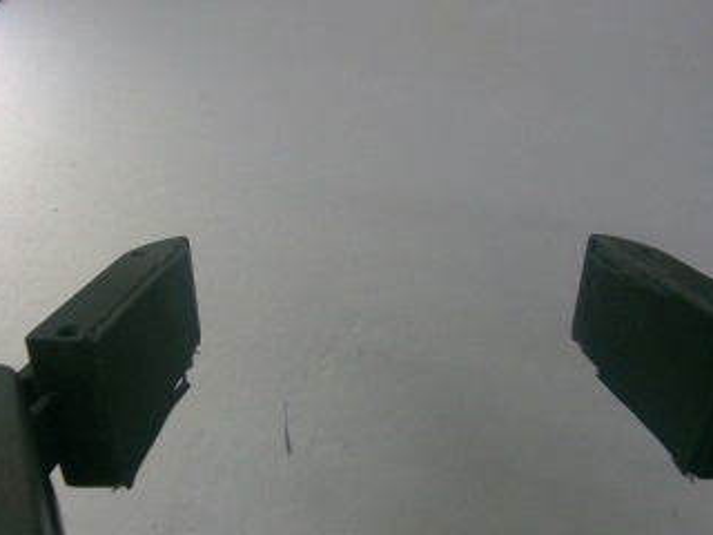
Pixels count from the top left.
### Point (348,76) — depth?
8.8 inches

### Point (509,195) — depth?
7.1 inches

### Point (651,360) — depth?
3.1 inches

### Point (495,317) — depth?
6.0 inches

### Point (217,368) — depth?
5.8 inches

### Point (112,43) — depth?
9.8 inches

